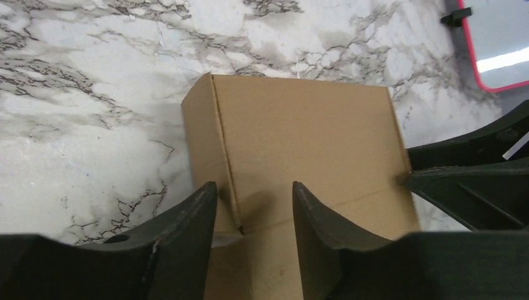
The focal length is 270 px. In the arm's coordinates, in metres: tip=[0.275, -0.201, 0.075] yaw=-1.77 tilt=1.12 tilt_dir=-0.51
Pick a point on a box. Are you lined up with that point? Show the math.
Box: pixel (280, 131)
Where the gripper would land if it went straight down: (247, 187)
Error right in the picture ≈ 0.024 m
Error up in the picture ≈ 0.036 m
Picture right, in the arm's axes = (cos(yaw), sin(yaw)) = (cos(-1.77), sin(-1.77)) = (-0.198, -0.980)
Picture up, in the arm's axes = (-sin(yaw), cos(yaw)) = (0.980, -0.198)
Move = error right × picture right + error up × picture up = 0.024 × (-0.198, -0.980) + 0.036 × (0.980, -0.198) = (0.031, -0.031) m
Goal = tip + move = (0.275, -0.201) + (0.031, -0.031) = (0.306, -0.232) m
Distance to move = √(0.031² + (-0.031)²) = 0.044 m
Lined up (within 0.02 m)? 0.044 ≥ 0.02, so no
